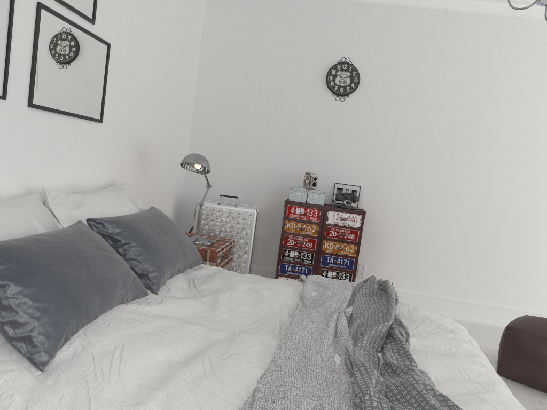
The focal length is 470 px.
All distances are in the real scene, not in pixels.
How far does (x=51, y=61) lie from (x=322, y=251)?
9.33 ft

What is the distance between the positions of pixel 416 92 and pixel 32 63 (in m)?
3.41

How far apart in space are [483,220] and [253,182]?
2.24 metres

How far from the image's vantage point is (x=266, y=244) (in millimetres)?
4780

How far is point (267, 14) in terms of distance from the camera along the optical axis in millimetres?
4626

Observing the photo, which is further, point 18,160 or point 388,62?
point 388,62

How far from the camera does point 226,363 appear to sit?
161 cm

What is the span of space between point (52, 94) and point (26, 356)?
1.47 m

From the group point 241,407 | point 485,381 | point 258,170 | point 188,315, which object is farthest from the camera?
point 258,170

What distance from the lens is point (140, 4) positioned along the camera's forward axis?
3267 mm

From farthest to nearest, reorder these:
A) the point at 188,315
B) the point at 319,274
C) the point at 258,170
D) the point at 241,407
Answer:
the point at 258,170 → the point at 319,274 → the point at 188,315 → the point at 241,407

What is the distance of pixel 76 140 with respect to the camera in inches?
106

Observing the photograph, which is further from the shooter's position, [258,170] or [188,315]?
[258,170]

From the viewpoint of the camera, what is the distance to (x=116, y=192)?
9.21ft

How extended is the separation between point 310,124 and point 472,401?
3354mm

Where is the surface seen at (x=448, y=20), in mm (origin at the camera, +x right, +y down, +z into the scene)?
(1637, -1727, 4433)

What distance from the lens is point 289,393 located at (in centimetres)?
140

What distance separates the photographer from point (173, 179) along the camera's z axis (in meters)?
4.48

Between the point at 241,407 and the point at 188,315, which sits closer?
the point at 241,407

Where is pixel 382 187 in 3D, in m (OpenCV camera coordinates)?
(1.06, -0.17, 4.61)

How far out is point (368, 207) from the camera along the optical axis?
4.63 metres

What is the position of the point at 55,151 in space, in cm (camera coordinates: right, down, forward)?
(-115, -28, 251)

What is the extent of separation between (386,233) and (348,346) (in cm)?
292
